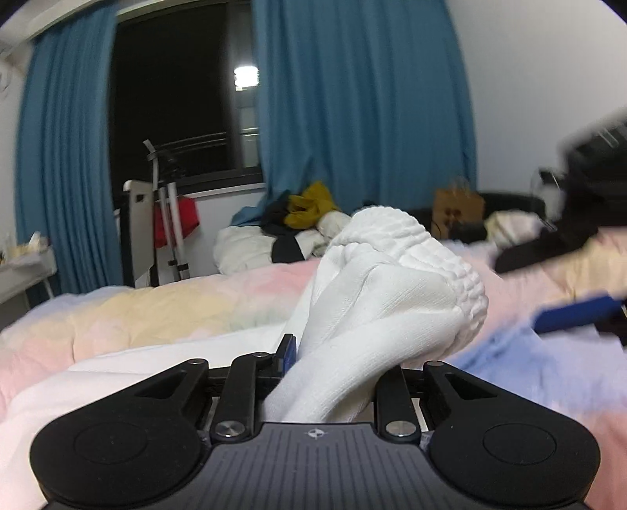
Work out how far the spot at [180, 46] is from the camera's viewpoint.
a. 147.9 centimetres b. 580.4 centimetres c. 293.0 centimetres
a
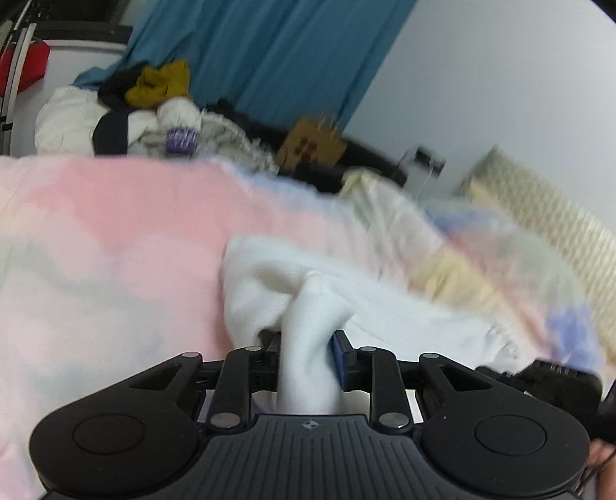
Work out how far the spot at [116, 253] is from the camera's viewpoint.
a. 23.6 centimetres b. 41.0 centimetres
a
